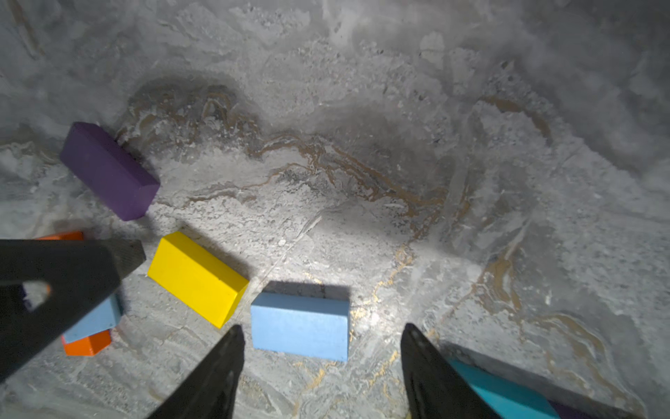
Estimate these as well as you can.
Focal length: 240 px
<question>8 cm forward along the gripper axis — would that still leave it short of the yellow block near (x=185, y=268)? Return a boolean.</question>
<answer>False</answer>
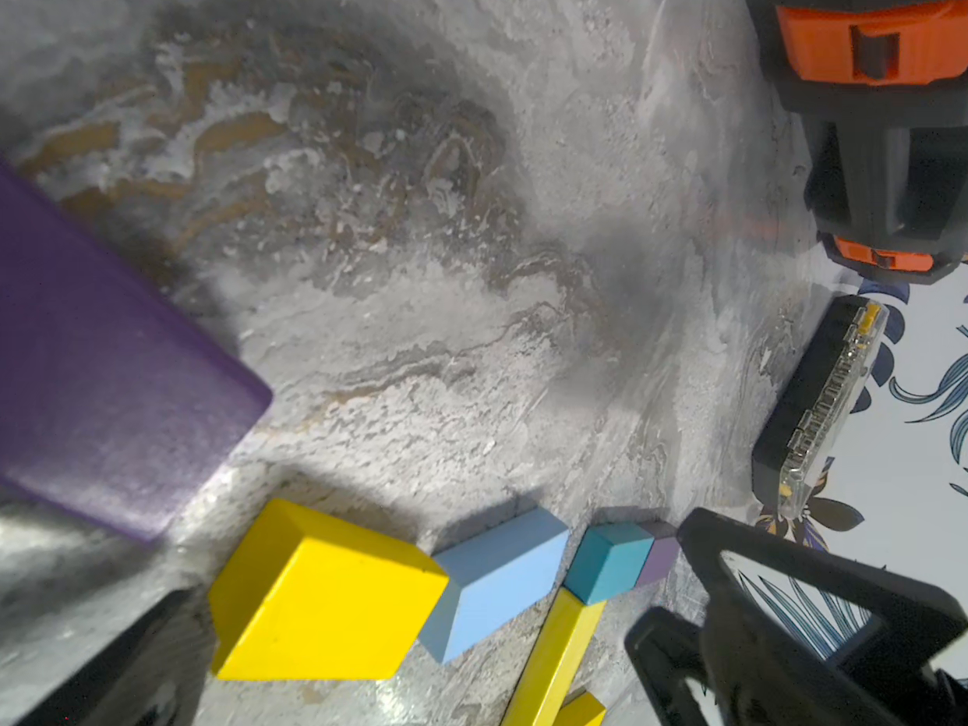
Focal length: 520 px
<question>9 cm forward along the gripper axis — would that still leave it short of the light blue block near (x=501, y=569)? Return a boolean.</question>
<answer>False</answer>
